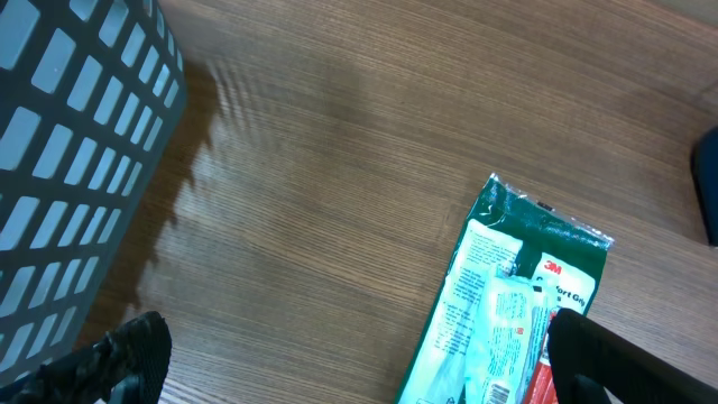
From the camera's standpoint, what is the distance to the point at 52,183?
17.9 cm

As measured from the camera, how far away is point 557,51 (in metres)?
0.367

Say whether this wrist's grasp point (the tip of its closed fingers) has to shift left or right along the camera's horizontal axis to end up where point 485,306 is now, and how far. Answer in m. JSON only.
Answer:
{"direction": "right", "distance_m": 0.100}

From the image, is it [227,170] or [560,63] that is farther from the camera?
[560,63]

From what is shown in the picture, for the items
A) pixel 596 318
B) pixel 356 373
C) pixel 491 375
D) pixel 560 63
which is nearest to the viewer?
pixel 491 375

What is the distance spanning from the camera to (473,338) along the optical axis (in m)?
0.294

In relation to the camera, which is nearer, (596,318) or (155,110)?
(155,110)

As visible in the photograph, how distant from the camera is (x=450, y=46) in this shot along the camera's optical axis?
14.01 inches

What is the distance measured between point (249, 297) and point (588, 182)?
1.096 feet

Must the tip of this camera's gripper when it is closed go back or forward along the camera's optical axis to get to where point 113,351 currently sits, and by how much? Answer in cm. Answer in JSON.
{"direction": "back", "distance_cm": 2.3}

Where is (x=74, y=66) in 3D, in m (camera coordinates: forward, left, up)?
(0.167, 0.133, 0.063)

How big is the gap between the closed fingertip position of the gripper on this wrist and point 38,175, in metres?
0.172

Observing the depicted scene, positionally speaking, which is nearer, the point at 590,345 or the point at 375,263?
the point at 590,345

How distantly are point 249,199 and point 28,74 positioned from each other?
0.602 feet

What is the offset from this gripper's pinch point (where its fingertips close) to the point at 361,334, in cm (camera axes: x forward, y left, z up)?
(21.7, -0.2, -8.0)

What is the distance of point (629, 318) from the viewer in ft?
1.110

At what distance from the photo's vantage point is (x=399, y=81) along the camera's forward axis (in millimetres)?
346

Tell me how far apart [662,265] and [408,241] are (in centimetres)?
25.1

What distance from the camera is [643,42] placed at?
1.241 feet

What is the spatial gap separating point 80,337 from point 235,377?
12.8 cm

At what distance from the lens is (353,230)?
12.73 inches

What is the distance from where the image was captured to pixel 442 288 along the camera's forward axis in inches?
12.24

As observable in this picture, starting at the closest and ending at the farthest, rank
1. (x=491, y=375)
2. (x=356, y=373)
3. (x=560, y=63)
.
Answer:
(x=491, y=375)
(x=356, y=373)
(x=560, y=63)

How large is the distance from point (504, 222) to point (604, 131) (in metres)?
0.148

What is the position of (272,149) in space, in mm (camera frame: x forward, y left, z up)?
(326, 79, 47)

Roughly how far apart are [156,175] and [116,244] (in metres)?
0.064

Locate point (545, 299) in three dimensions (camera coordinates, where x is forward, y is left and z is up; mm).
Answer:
(293, -150, -78)
